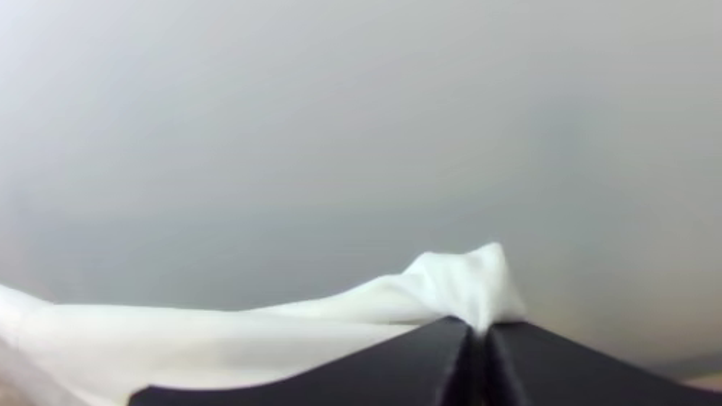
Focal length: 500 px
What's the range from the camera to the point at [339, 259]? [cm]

Approximately 57.2 centimeters.

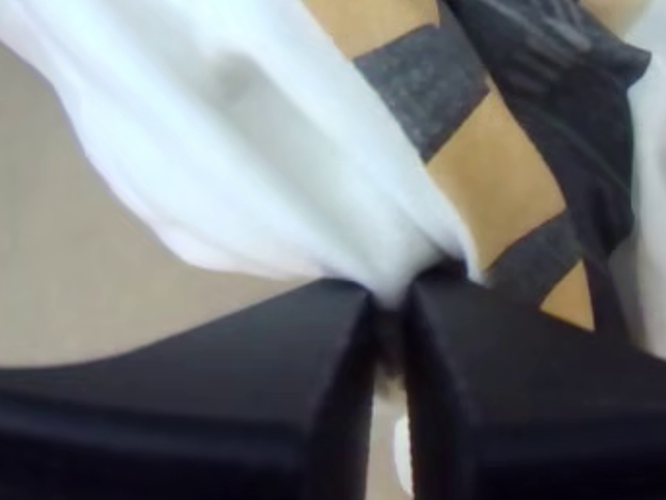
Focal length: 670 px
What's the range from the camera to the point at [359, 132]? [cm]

Approximately 10.9 centimeters.

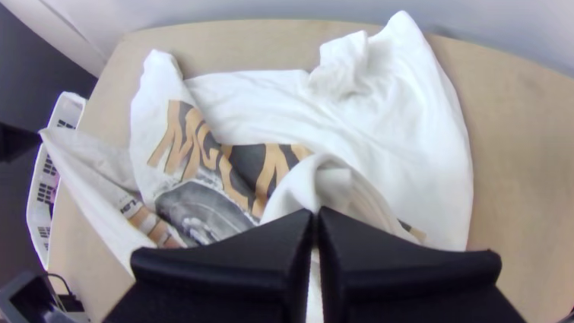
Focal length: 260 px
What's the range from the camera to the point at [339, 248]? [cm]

Approximately 5.8 centimeters.

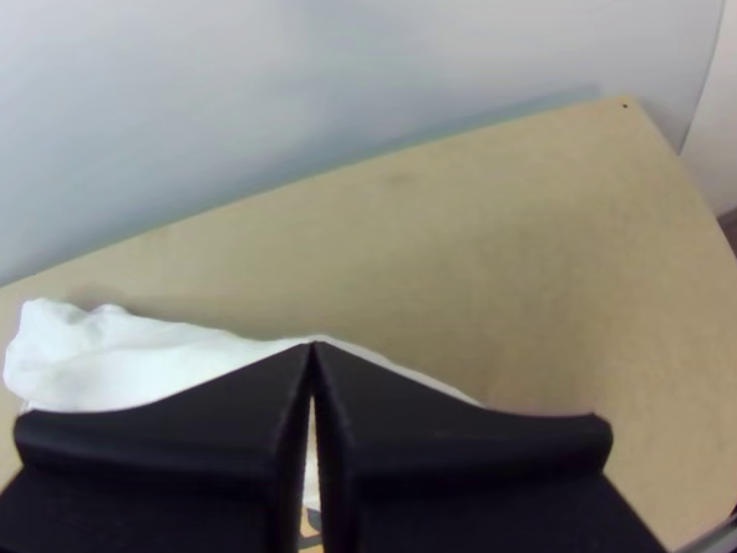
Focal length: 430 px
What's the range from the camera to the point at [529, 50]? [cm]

Approximately 42.3 centimeters.

